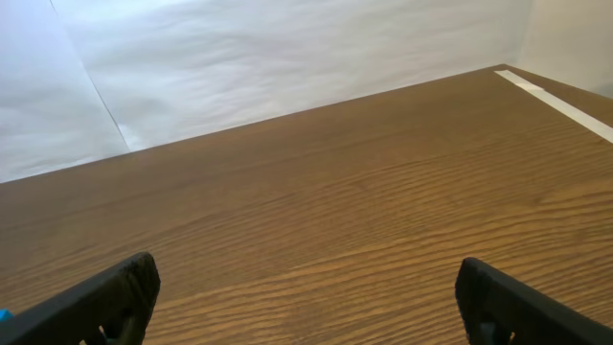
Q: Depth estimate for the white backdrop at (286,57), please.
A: The white backdrop at (286,57) is at a depth of 564 mm.
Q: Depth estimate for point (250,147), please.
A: Point (250,147) is at a depth of 535 mm.
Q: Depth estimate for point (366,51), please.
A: Point (366,51) is at a depth of 586 mm.
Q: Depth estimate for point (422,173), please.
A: Point (422,173) is at a depth of 400 mm.
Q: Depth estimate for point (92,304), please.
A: Point (92,304) is at a depth of 70 mm.
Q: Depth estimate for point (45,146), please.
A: Point (45,146) is at a depth of 566 mm.
